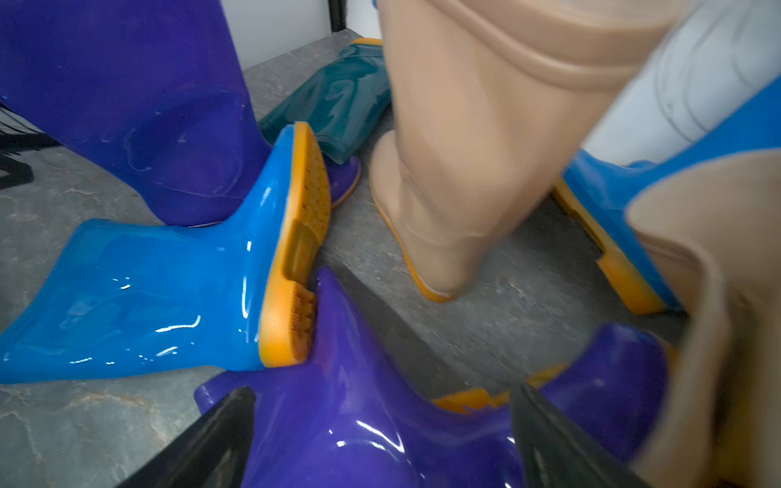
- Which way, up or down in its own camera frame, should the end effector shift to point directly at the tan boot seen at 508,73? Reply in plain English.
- Up, toward the tan boot seen at 508,73.
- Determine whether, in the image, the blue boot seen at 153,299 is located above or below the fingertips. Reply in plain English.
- The blue boot seen at 153,299 appears above the fingertips in the image.
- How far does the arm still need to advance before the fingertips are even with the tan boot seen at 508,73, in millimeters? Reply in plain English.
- 63 mm ahead.
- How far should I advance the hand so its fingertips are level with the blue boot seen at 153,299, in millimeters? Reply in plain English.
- Roughly 147 mm ahead of the tips.
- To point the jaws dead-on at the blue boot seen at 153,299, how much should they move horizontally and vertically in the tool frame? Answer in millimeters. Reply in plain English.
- Go 221 mm left and 74 mm down.
